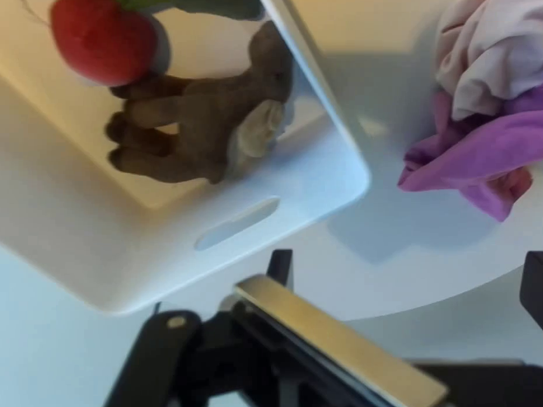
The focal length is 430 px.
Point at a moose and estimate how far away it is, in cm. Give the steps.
Location: (204, 119)
Edges: (188, 79), (228, 173)
Span in pixels = sqrt((228 - 188)^2 + (173 - 79)^2) = 102 px
Physical span: about 10.1 cm
Distance = focal length * physical span / span in pixels = 430 * 10.1 / 102 = 42.6 cm
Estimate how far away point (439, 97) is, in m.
0.454
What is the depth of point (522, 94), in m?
0.412
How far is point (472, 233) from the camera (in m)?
0.597
